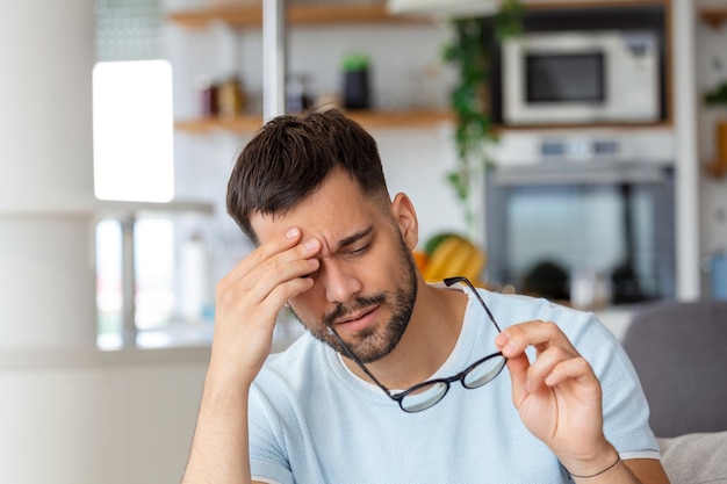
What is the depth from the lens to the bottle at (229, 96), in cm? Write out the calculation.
Edge pixels: (230, 76), (234, 117)
True span parallel to the image plane ≈ 19.1 cm
Span in pixels = √((234 - 230)² + (117 - 76)²) = 41 px
Focal length ≈ 1070 px
Depth = focal length · true span / span in pixels = 1070 · 19.1 / 41 = 498.5 cm
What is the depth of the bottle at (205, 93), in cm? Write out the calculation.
Edge pixels: (204, 74), (212, 117)
True span parallel to the image plane ≈ 20.2 cm
Span in pixels = √((212 - 204)² + (117 - 74)²) = 44 px
Depth = focal length · true span / span in pixels = 1070 · 20.2 / 44 = 491.2 cm
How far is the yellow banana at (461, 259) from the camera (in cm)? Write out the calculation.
Edge pixels: (470, 242), (444, 278)
True span parallel to the image plane ≈ 11.3 cm
Span in pixels = √((470 - 444)² + (278 - 242)²) = 44 px
Depth = focal length · true span / span in pixels = 1070 · 11.3 / 44 = 274.8 cm
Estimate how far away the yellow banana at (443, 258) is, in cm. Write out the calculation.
Edge pixels: (451, 235), (432, 282)
True span parallel to the image plane ≈ 12.8 cm
Span in pixels = √((451 - 432)² + (282 - 235)²) = 51 px
Depth = focal length · true span / span in pixels = 1070 · 12.8 / 51 = 268.5 cm
